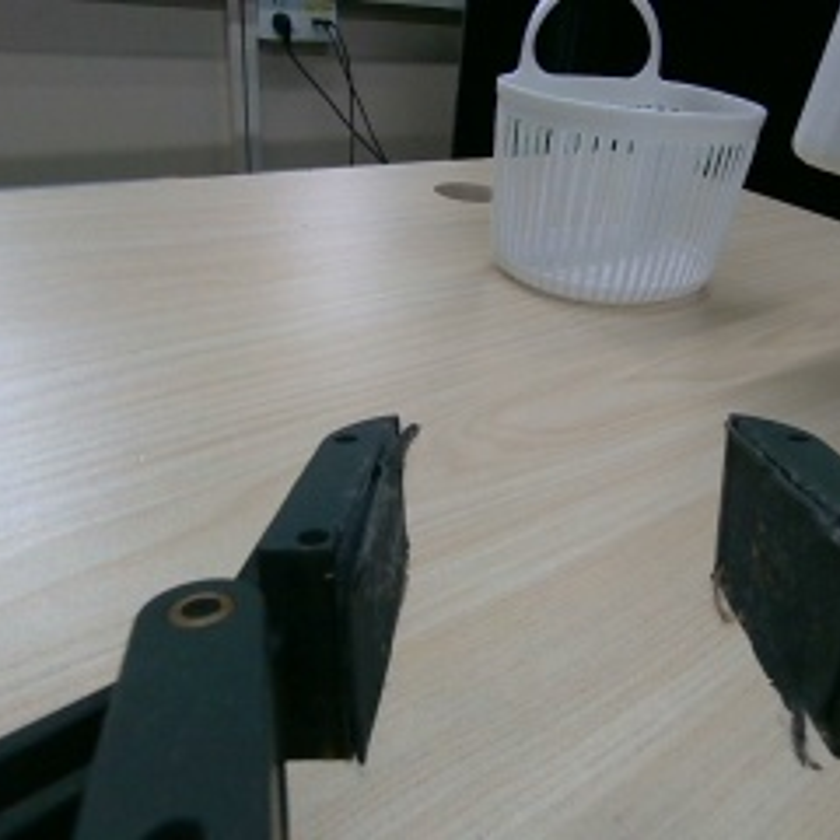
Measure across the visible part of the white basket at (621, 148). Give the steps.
Actual size ≈ 12.5 cm
Edges: (495, 152), (750, 152)
Size in the image = 750 - 495 = 255 px
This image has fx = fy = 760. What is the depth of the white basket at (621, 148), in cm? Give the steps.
Distance from the camera = focal length · actual size / size in the image = 760 · 12.5 / 255 = 37.3 cm
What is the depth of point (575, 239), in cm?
36.3
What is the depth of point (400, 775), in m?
0.157
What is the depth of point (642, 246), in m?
0.367
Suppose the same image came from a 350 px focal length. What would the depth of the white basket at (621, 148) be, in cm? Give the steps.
Distance from the camera = focal length · actual size / size in the image = 350 · 12.5 / 255 = 17.2 cm
